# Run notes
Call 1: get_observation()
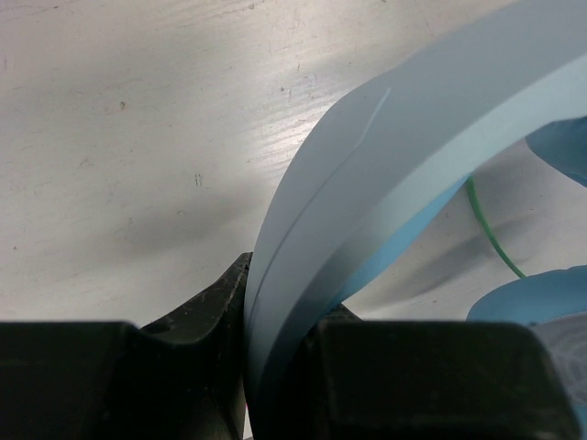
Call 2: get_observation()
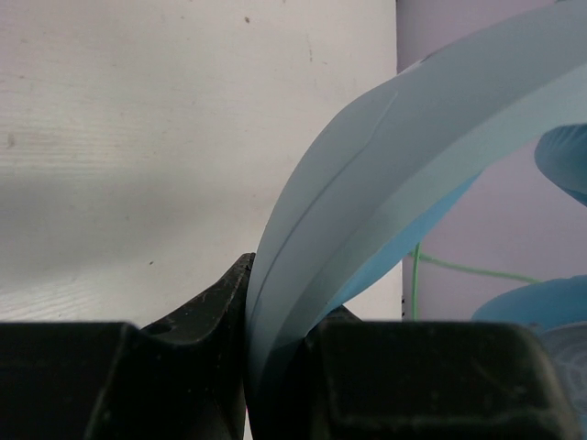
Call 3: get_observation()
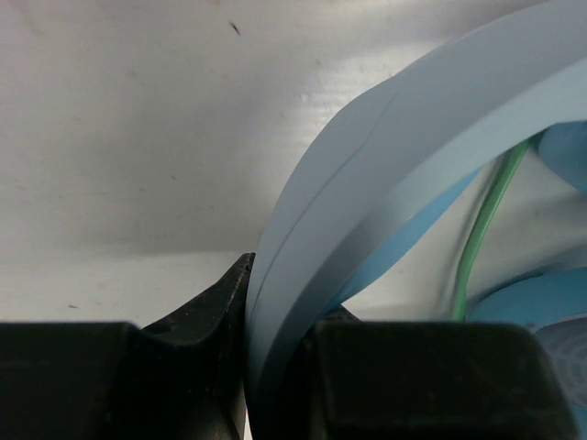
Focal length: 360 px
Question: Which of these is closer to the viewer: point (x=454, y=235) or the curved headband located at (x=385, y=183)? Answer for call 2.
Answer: the curved headband located at (x=385, y=183)

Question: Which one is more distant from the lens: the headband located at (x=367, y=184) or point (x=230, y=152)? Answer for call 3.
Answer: It's point (x=230, y=152).

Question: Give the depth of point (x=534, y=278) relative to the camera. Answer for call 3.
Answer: 6.9 inches.

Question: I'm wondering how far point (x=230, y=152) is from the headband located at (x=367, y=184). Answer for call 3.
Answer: Straight line: 3.2 inches.

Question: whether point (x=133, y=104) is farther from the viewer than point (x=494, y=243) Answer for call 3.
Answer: No.

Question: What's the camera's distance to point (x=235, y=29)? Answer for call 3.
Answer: About 4.3 inches.

